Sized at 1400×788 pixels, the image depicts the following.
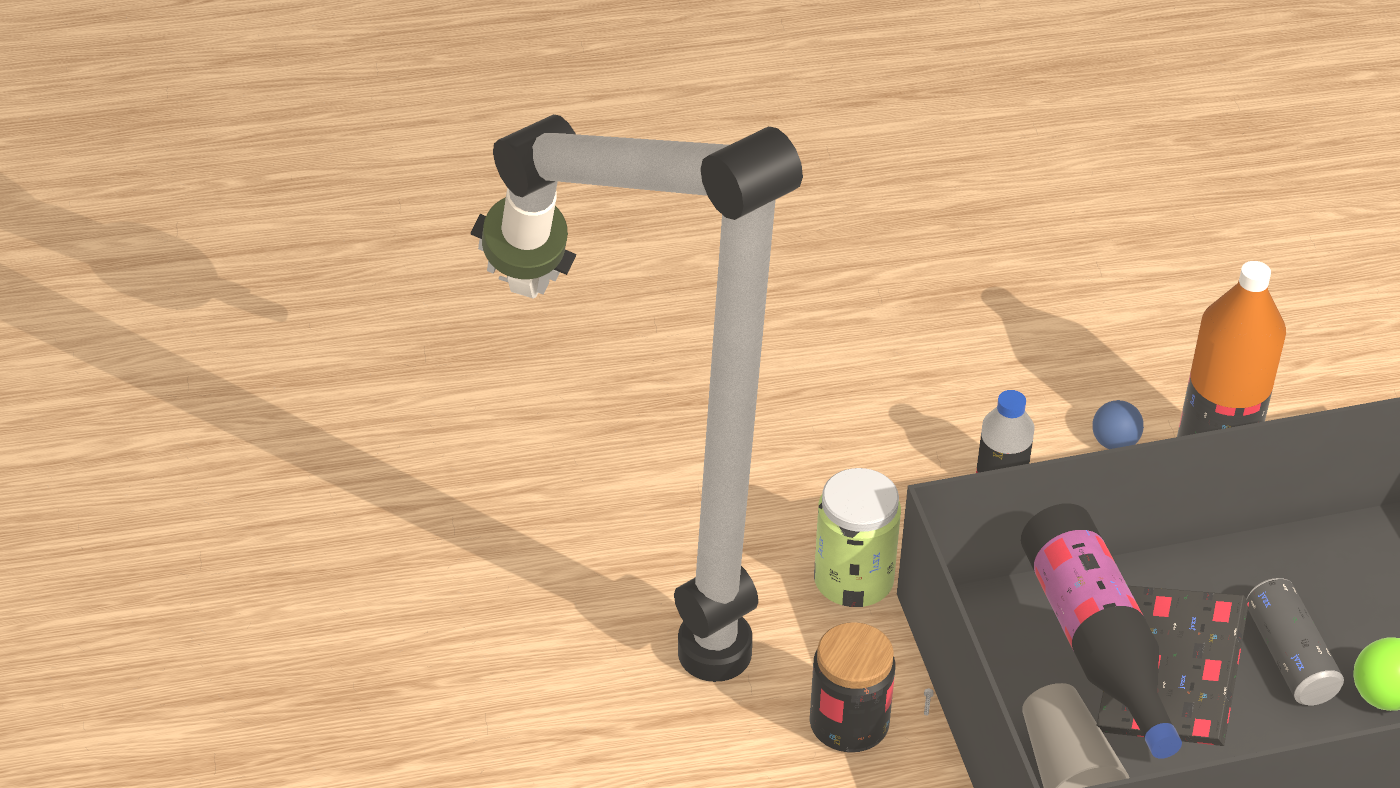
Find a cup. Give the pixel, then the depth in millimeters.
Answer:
(1068, 740), 2421 millimeters

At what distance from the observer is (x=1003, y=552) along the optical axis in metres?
2.64

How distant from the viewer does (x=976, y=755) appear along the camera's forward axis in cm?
244.7

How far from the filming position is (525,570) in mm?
2672

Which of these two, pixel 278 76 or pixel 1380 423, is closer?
pixel 1380 423

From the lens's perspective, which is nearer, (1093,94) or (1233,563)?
(1233,563)

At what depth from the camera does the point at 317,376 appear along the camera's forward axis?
2876 millimetres

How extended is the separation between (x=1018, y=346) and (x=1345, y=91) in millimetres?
676

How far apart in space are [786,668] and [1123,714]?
35.5 centimetres

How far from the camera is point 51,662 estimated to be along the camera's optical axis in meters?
2.58

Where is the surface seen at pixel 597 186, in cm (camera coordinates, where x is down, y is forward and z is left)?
(-25.9, 311.8, 12.8)

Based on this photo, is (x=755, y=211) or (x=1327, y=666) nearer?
(x=755, y=211)

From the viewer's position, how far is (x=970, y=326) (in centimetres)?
294.6

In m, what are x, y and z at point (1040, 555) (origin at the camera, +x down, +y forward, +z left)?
(0.162, 2.505, -0.341)

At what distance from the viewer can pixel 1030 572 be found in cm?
267.3

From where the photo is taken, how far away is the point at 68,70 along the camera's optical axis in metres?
3.27

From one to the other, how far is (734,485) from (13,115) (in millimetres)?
1318

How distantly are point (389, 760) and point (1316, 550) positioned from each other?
1.02 m
